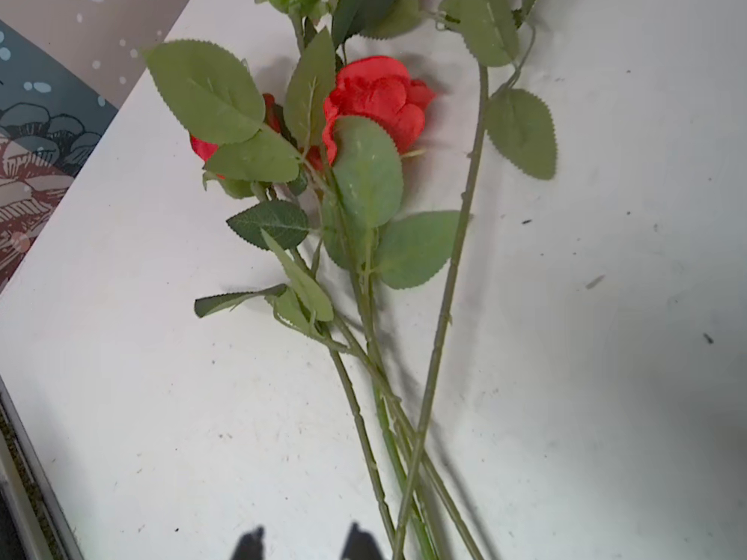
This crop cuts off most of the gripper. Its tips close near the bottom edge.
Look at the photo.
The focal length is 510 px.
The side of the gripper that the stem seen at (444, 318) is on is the right.
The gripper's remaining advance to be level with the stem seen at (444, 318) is 15 centimeters.
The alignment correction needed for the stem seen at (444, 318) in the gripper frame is 7 centimeters right and 4 centimeters down.
